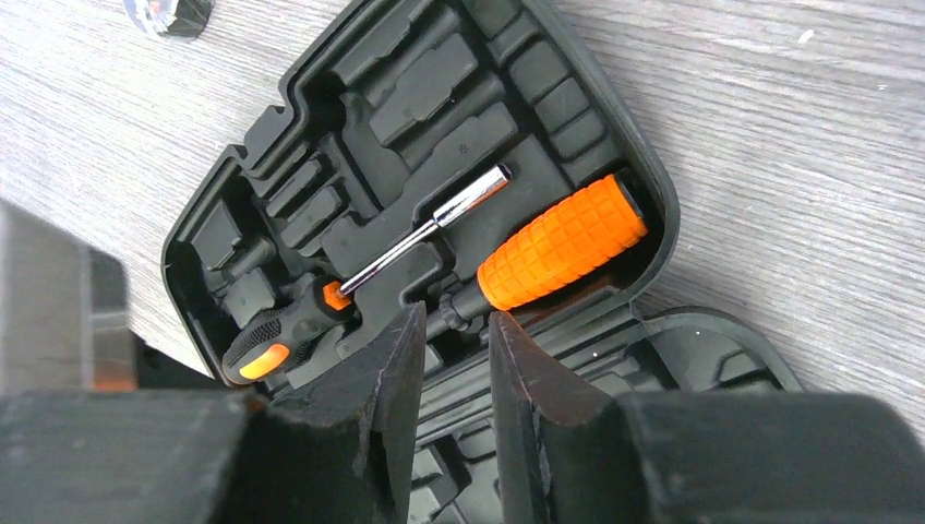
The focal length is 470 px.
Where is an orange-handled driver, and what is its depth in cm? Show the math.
Position in the image: (589, 228)
Edges: (511, 238), (545, 294)
Size in pixels = sqrt((545 - 511)^2 + (294 - 238)^2) = 66 px
Real size ≈ 2.4 cm
Distance from the camera = focal length * real size / size in pixels = 470 * 2.4 / 66 = 17.1 cm
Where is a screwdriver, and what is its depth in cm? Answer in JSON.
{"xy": [271, 344], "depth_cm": 23.6}
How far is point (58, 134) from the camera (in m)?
0.35
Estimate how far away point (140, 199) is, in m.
0.32
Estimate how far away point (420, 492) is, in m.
0.23
